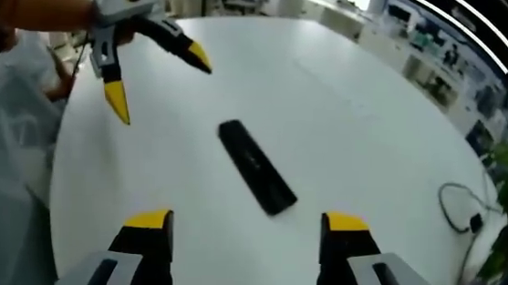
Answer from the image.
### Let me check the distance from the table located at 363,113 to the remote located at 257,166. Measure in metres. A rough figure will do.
about 0.30 meters

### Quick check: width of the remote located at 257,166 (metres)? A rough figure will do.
about 0.04 meters

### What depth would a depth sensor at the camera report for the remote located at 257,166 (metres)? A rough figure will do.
about 0.24 meters

